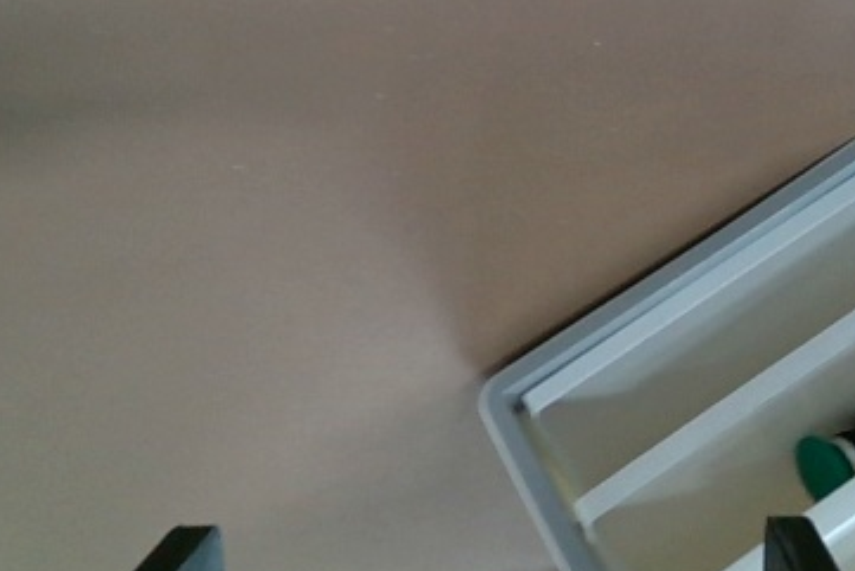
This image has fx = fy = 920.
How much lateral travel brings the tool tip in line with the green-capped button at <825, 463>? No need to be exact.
0.14 m right
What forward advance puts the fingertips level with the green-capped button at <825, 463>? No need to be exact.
About 0.27 m
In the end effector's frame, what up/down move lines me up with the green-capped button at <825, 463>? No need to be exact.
0.09 m down
